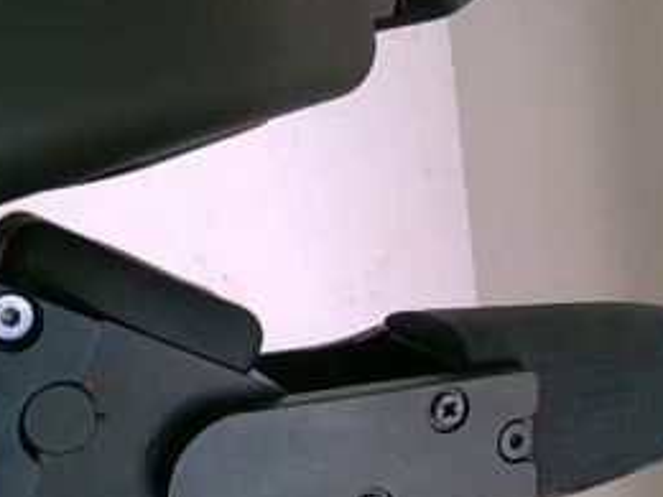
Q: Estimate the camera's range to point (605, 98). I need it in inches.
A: Approximately 22.3 in
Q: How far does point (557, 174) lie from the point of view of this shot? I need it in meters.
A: Approximately 0.586 m
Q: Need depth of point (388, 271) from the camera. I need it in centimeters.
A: Approximately 47.0 cm
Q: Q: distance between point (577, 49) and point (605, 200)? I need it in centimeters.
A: Approximately 8.8 cm
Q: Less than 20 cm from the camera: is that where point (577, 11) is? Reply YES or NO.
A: NO
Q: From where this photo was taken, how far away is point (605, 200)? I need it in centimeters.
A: Approximately 58.7 cm
